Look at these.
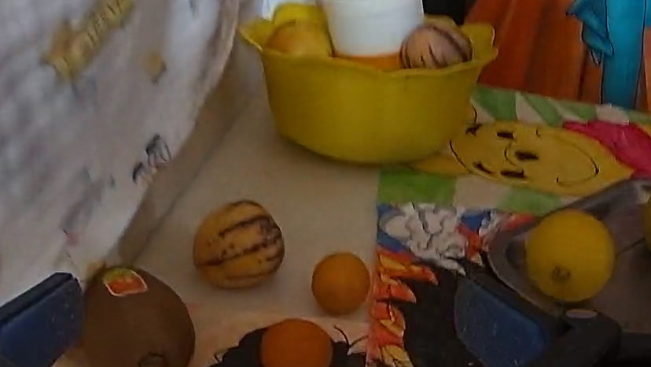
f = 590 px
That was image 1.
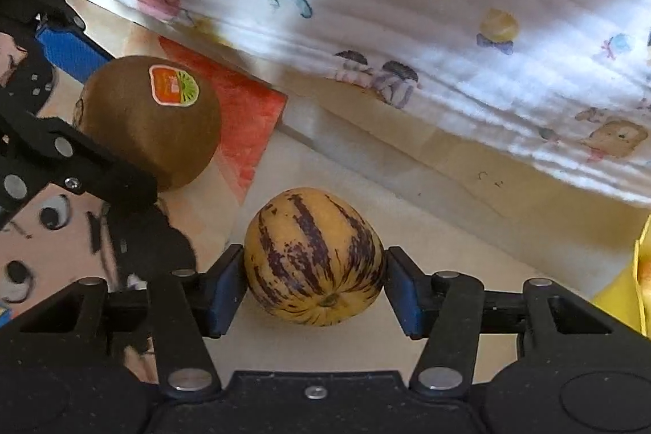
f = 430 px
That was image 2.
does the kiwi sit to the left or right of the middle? Left.
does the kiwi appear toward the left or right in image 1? Left.
